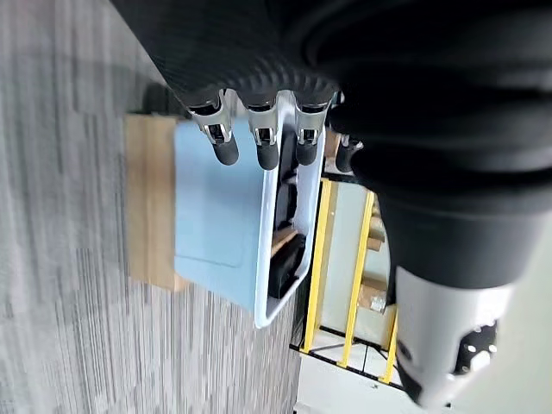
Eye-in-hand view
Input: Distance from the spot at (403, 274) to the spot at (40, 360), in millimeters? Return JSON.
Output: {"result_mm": 718}
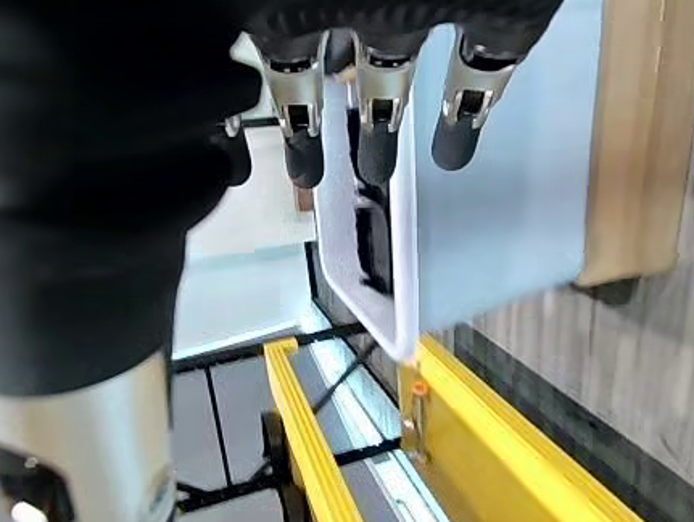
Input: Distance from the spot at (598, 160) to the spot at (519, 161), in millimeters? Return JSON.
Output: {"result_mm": 103}
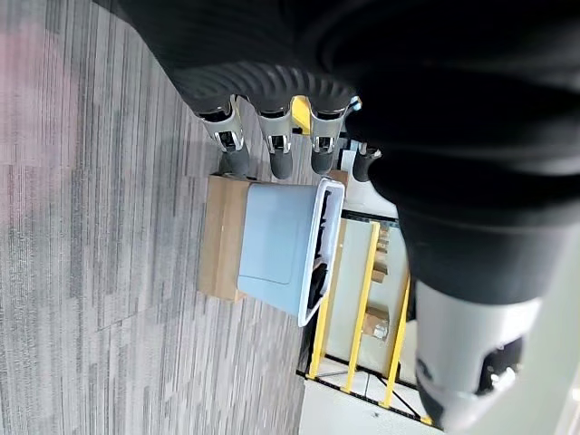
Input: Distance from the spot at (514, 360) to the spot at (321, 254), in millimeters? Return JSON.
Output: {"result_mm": 954}
